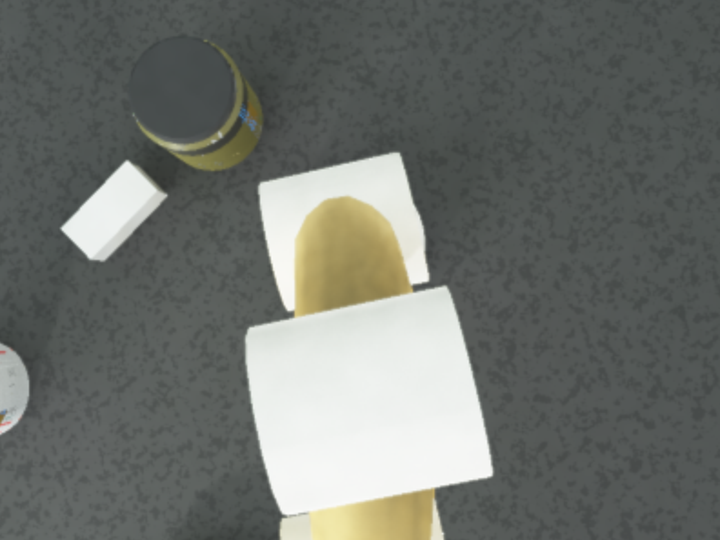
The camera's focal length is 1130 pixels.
Input: How far is the point at column 420, row 330 from where the picture was taken? Tell me briefly.
Output: Somewhere near 435 mm.
Input: How far from the camera would you say the block at column 113, row 211 is? Answer in a sentence.
Output: The block at column 113, row 211 sits about 780 mm away.
Input: distance the block at column 113, row 211 and the point at column 119, row 246
Answer in a sentence.
Output: I'd say 44 mm.
Input: What is the depth value of the point at column 317, row 259? Tell me briefly.
Output: About 550 mm from the camera.
Input: Tell me how far into the scene the point at column 17, row 373 sits, measured from the camera. Tell me briefly.
Output: Roughly 788 mm.
Input: The point at column 251, row 277 — depth? Answer in a sentence.
Output: Its depth is about 814 mm.
Input: How far away does the point at column 119, row 246 sit from the point where this was shot? Tell me briefly.
Output: Roughly 817 mm from the viewpoint.
Input: Distance of the point at column 673, row 117 from camera < 500 mm? Return a boolean.
Output: False
